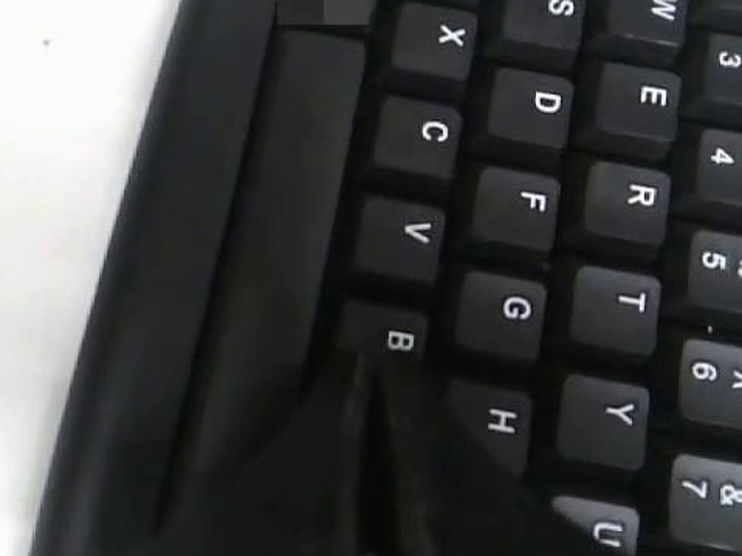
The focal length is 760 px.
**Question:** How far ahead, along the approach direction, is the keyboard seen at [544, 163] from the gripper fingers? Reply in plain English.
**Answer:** To be level with the keyboard, the gripper must still advance 30mm.

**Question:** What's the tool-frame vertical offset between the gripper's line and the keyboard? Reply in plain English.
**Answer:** Viewed through the wrist-mounted camera, the keyboard is displaced vertically from the gripper's boresight by 38mm up.

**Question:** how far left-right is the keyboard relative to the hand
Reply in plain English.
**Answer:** The side-to-side move that centers the gripper on the keyboard is 31mm to the right.

